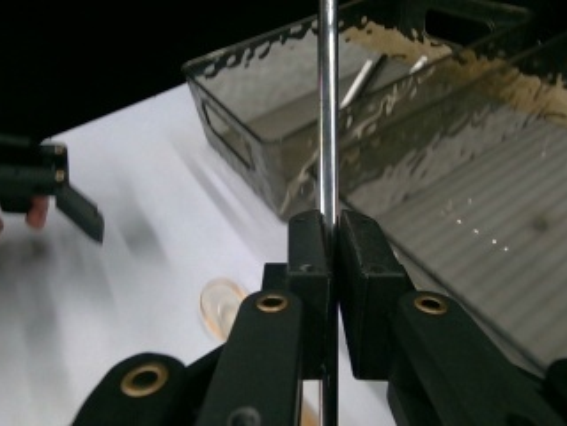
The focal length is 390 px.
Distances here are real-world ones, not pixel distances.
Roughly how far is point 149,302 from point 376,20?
0.369 metres

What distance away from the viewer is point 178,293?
0.857 ft

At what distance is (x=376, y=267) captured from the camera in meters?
0.075

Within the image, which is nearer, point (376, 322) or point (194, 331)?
point (376, 322)

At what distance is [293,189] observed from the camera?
0.874 feet

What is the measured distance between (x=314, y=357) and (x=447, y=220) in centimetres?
22.0

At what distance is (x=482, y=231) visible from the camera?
255 mm

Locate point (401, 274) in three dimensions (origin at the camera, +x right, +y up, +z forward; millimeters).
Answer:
(22, -12, 72)

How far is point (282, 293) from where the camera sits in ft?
0.235

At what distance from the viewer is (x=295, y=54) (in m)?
0.384

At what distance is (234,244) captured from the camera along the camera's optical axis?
0.285m

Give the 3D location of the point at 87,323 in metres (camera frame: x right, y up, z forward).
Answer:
(-0.130, -0.073, 0.256)

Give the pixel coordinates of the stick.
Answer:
(326, 107)

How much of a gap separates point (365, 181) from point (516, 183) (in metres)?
0.123

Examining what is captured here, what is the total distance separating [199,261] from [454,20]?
1.210 ft

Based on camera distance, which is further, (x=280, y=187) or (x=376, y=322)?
(x=280, y=187)

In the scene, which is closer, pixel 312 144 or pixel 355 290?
pixel 355 290

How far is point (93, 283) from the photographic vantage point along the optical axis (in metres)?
0.280
